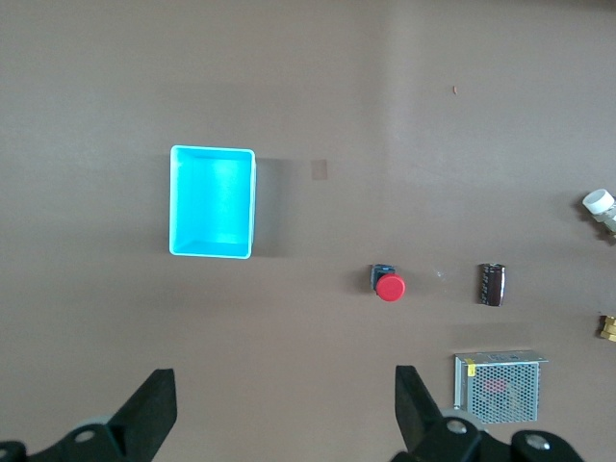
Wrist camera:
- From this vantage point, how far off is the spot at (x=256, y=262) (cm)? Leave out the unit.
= 57.1
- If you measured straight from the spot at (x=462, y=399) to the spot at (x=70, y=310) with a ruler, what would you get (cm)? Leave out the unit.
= 62.8
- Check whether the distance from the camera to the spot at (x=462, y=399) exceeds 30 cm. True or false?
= True.
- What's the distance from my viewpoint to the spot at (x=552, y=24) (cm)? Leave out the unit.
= 53.6
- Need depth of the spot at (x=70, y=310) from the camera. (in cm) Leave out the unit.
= 57.6
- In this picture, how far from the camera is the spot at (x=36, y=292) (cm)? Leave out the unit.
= 57.1
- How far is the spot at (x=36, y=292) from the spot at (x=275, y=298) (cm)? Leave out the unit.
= 37.1
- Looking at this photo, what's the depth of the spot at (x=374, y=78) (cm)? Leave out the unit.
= 54.1
